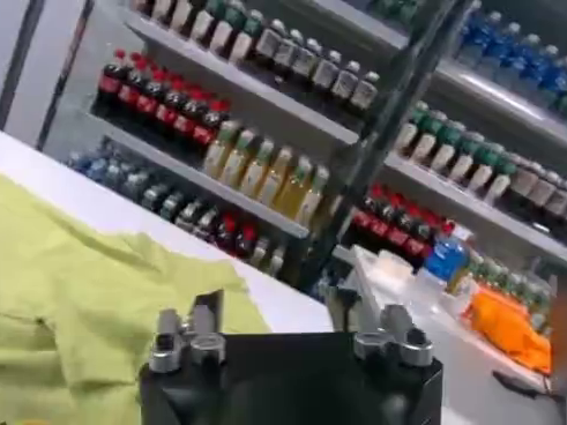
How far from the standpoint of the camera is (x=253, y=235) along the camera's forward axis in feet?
4.487

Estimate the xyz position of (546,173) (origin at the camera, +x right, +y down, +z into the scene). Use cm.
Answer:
(89.0, -13.0, 131.9)

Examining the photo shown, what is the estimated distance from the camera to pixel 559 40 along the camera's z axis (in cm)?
129.5

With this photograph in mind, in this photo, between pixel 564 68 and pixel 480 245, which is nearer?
pixel 564 68

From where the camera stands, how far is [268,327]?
1.454ft

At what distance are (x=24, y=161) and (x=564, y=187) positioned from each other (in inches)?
60.49

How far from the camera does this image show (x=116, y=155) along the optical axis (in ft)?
4.950

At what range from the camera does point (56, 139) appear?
1443mm

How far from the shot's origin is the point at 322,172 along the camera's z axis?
1296 millimetres

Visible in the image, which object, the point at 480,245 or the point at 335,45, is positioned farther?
the point at 480,245

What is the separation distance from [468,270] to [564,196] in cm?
40.0

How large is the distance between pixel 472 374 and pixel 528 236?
0.851m

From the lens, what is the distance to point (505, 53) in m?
1.262

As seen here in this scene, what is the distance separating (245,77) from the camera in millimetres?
1238

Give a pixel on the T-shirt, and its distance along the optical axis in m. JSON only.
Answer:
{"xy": [22, 289], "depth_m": 0.298}

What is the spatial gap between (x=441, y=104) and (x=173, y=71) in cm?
102.7

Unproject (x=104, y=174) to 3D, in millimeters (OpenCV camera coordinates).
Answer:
(-625, -130, 1310)

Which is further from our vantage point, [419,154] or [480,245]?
[480,245]
